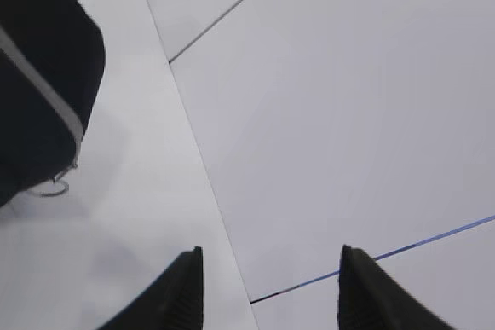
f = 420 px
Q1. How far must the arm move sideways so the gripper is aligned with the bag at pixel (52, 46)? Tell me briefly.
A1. Around 118 millimetres left.

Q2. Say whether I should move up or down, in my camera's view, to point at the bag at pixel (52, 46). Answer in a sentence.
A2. Shift up, then it points at the bag at pixel (52, 46).

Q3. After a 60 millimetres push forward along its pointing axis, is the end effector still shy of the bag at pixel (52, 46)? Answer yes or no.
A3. Yes

